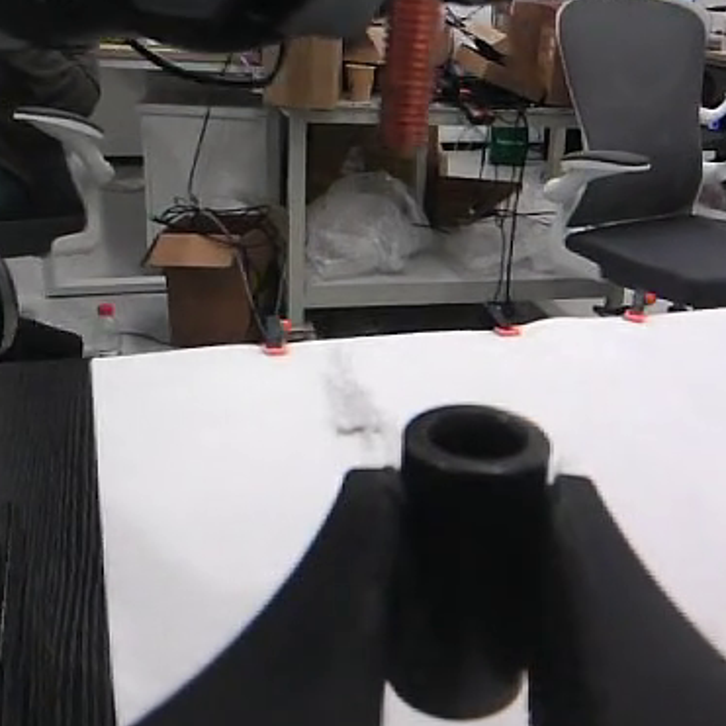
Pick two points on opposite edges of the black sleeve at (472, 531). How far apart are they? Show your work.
True size ≈ 3.7 cm
Endpoints: (454, 718), (485, 406)
Size in pixels = √((485 - 454)² + (718 - 406)²) = 314 px
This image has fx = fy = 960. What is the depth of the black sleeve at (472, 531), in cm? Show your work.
Depth = focal length · true size / size in pixels = 960 · 3.7 / 314 = 11.3 cm
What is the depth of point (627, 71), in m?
2.34
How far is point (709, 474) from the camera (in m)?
0.59
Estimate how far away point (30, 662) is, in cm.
39.8
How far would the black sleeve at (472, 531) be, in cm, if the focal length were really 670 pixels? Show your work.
Depth = focal length · true size / size in pixels = 670 · 3.7 / 314 = 7.9 cm
